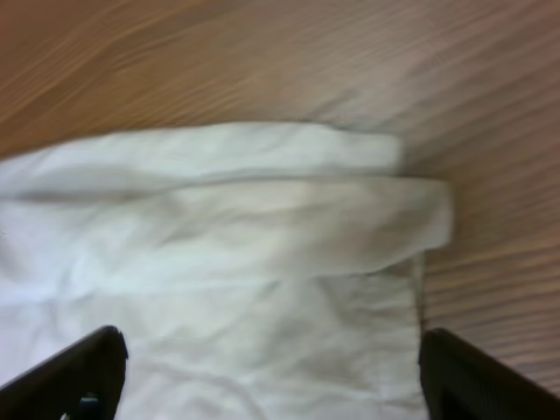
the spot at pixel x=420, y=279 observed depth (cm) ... 23.8
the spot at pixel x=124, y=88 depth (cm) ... 27.3
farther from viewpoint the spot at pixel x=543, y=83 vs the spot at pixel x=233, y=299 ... spot at pixel x=233, y=299
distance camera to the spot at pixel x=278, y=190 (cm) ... 25.1
